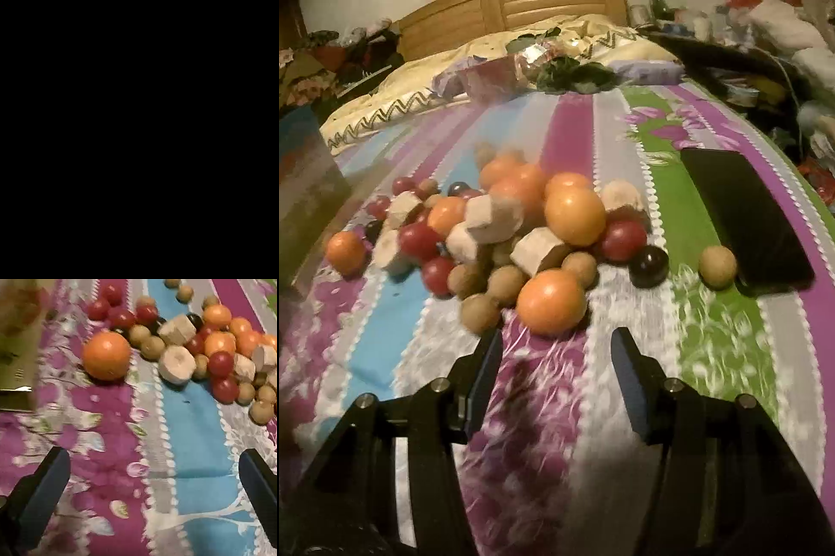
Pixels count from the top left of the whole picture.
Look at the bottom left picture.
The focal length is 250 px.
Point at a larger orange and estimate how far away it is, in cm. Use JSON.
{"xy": [106, 355], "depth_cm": 20.4}
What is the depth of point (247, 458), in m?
0.101
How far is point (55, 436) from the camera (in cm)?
18.0
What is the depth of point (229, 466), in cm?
21.5
